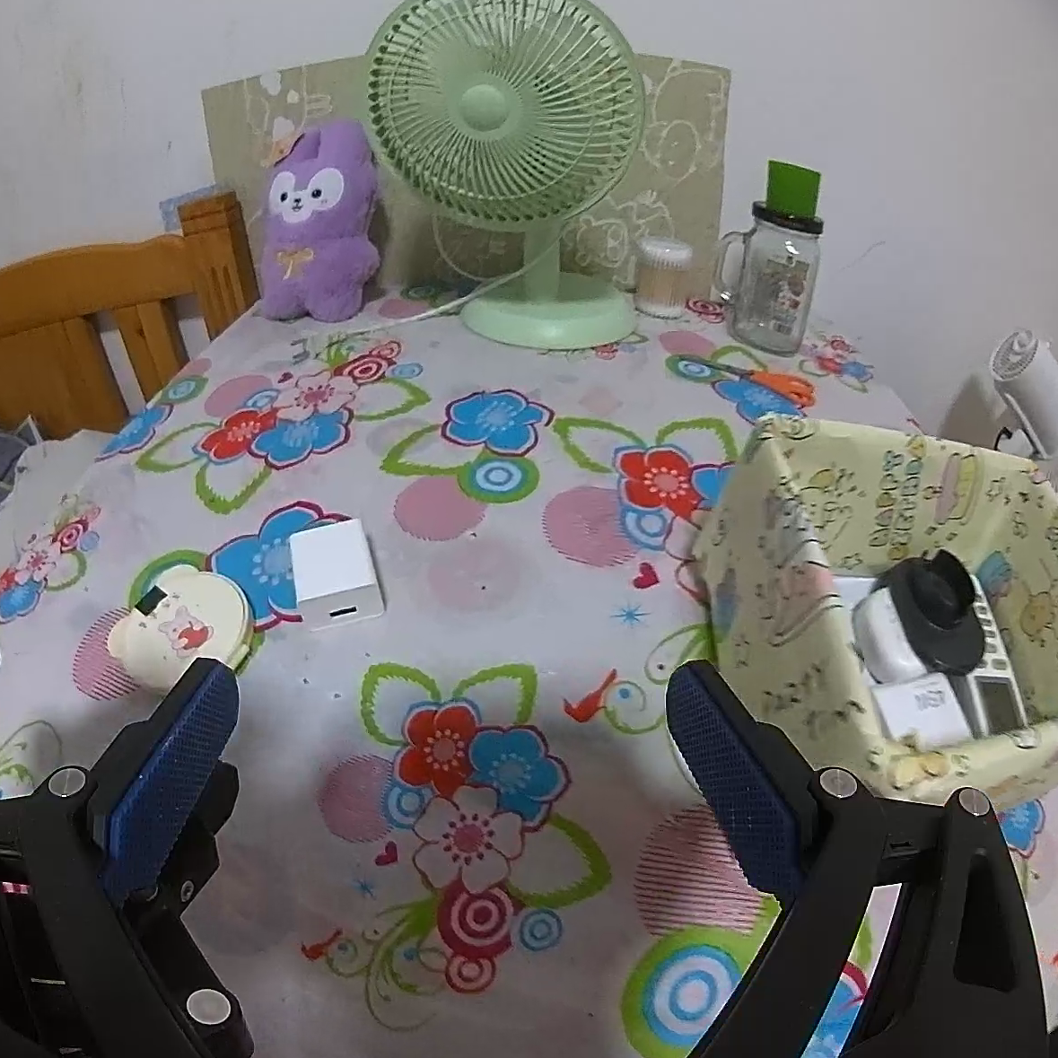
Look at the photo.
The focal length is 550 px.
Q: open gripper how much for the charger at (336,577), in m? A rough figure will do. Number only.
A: 0.04
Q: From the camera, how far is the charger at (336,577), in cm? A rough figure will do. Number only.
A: 25
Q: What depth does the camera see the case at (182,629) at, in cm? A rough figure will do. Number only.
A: 25
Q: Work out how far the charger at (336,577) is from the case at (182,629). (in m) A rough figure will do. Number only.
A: 0.08
